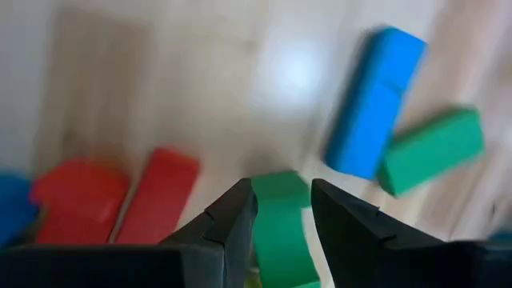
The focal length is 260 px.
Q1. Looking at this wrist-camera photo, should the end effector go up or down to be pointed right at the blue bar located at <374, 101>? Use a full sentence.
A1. In the wrist camera image, pointing straight at the blue bar located at <374, 101> requires the gripper to move up.

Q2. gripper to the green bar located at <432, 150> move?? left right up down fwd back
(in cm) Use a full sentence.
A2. The arm brings its fingertips to the green bar located at <432, 150> by translating the gripper 8.4 cm right, 0.4 cm up and 3.5 cm forward.

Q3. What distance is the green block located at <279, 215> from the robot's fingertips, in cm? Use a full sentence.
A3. The green block located at <279, 215> lies roughly 1.4 cm from the fingertips.

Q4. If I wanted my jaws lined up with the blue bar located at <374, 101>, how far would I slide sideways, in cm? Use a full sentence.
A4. The lateral move that lines the hand up with the blue bar located at <374, 101> is 4.7 cm right.

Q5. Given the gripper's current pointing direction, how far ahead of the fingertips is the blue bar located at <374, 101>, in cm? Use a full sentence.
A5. The approach-axis offset between the TCP and the blue bar located at <374, 101> is 3.2 cm.

